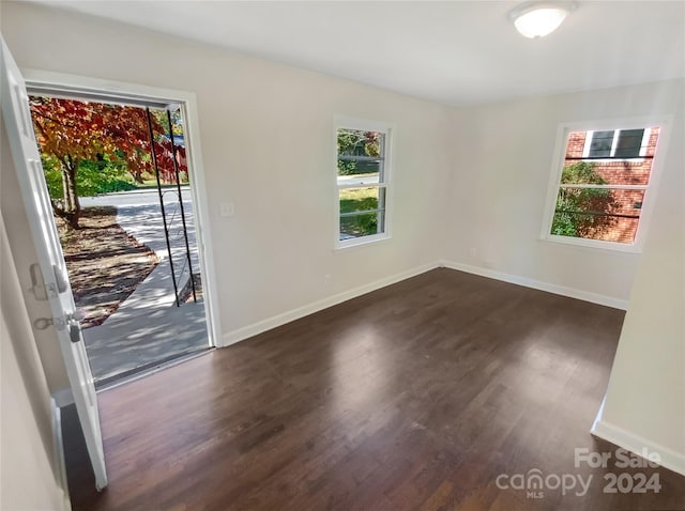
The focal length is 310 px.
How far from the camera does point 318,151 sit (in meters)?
3.17

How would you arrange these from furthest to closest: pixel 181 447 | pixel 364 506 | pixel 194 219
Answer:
pixel 194 219 > pixel 181 447 > pixel 364 506

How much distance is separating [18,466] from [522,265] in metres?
4.94

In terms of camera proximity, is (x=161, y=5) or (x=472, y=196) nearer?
(x=161, y=5)

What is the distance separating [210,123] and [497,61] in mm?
2382

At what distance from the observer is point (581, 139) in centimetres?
374

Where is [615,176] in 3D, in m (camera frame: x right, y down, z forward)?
(3.14, -0.90, 3.62)

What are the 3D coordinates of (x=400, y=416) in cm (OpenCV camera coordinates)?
(38, 106, 206)

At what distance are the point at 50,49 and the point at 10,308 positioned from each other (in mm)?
1471

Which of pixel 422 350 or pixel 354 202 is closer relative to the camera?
pixel 422 350

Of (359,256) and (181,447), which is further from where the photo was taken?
(359,256)

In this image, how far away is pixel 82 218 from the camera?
6.73 metres

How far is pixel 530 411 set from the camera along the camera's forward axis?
6.92 feet

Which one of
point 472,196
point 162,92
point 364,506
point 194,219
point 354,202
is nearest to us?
point 364,506

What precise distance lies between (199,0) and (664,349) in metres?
3.11

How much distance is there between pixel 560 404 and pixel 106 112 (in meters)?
5.19

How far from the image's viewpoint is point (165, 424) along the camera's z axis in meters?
1.99

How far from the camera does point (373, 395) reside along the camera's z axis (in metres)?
2.25

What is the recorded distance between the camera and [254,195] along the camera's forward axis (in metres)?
2.80

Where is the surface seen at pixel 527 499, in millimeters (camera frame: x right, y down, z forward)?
(909, 1204, 1549)

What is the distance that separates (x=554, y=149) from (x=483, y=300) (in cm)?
206

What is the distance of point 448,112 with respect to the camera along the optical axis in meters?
4.60

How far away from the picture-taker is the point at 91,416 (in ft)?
5.09
